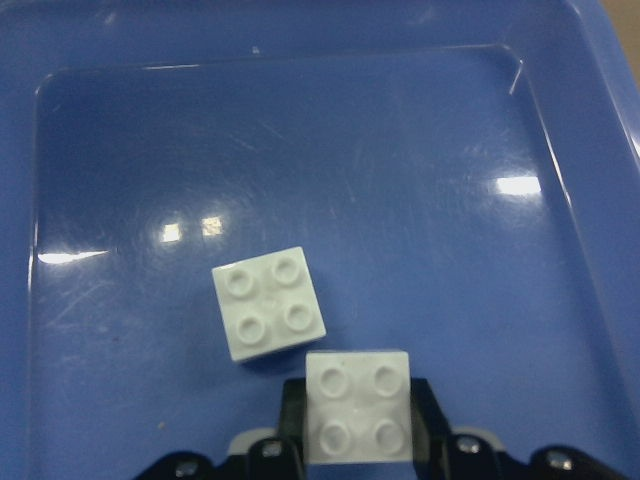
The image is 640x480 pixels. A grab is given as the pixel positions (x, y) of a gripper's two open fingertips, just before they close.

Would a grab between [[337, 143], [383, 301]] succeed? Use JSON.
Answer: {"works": false, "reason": "misses"}

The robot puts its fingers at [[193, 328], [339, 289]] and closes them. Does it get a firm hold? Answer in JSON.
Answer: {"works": true}

